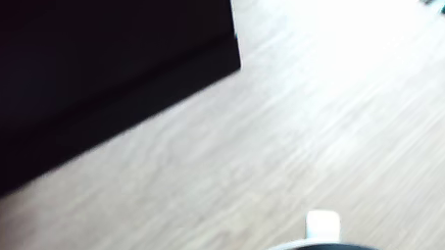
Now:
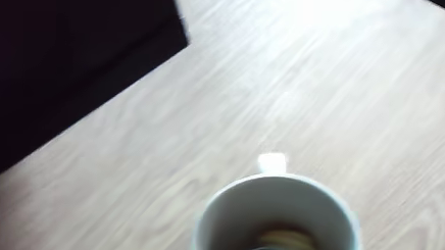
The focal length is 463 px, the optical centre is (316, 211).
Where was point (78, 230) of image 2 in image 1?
out of view
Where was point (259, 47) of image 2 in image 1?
[315, 86]
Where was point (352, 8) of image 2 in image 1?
[422, 52]
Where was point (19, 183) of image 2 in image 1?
[25, 216]
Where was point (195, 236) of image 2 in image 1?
out of view
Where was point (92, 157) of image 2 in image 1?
[111, 195]
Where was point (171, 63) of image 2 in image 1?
[215, 96]
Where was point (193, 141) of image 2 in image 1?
[229, 186]
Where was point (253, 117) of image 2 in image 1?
[300, 164]
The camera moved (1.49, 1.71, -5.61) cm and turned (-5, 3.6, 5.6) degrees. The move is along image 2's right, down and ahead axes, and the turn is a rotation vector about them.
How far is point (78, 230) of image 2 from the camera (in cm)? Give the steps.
Match in image 1: out of view, so can't triangulate
Depth by eye ≈ 30.2 cm
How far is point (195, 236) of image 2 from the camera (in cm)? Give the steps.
Match in image 1: out of view, so can't triangulate
Depth by eye ≈ 22.2 cm
